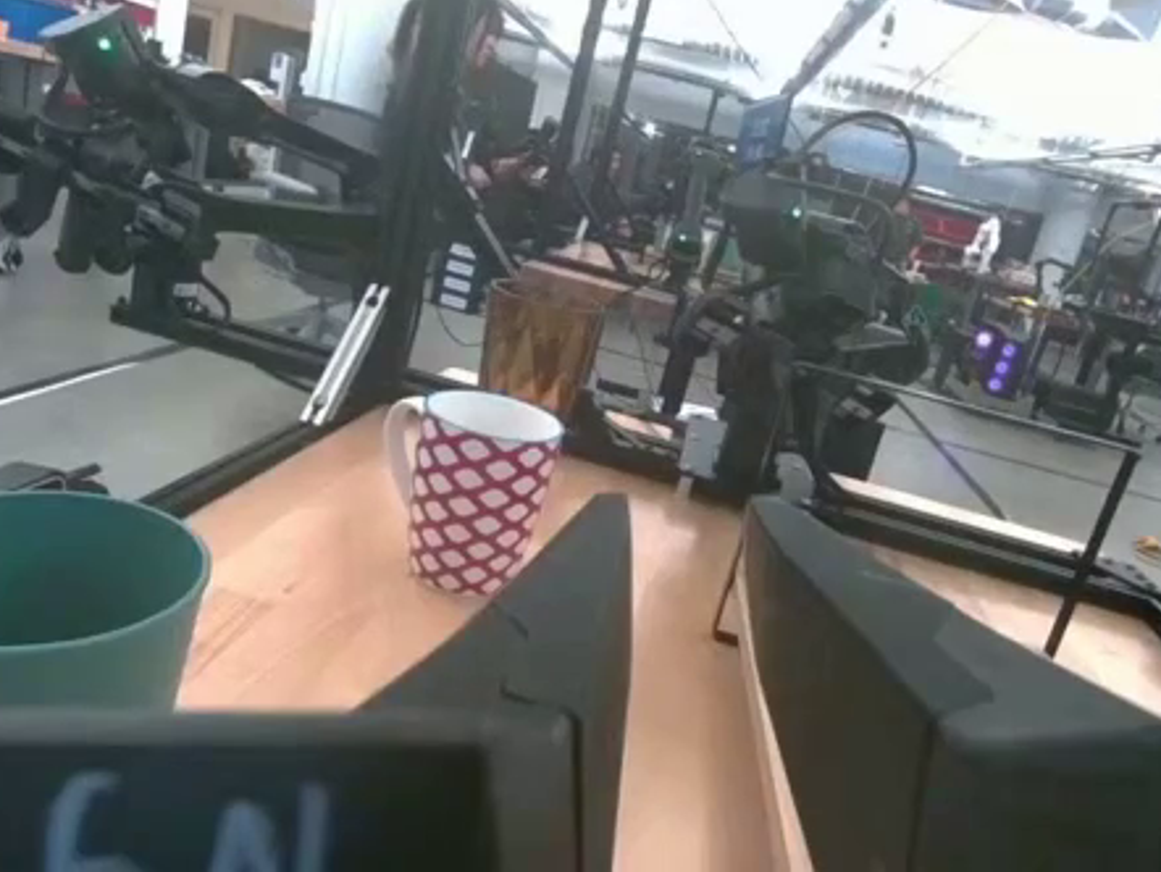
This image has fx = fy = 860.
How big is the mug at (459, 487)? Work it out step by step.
Actual size ≈ 12.4 cm
Endpoints: (435, 585), (484, 392)
Size in pixels = √((484 − 435)² + (585 − 392)²) = 199 px
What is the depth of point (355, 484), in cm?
59.9
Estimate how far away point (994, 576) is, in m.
0.790
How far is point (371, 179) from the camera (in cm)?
77.3
